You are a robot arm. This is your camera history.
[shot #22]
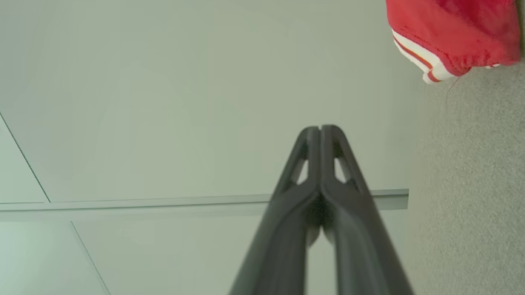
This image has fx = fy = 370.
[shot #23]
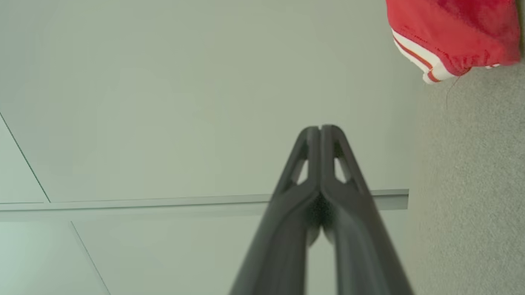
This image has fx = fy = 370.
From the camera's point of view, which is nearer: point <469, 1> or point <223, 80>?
point <469, 1>
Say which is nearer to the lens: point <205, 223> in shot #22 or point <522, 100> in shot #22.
point <522, 100> in shot #22
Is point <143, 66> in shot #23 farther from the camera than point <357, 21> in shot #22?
yes
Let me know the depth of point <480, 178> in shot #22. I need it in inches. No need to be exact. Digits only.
9
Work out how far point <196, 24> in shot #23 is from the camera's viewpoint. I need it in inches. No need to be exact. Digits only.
19
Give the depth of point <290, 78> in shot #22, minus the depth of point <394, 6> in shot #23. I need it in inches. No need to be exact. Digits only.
10
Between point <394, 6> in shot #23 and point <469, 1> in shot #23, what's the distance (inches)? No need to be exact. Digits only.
2
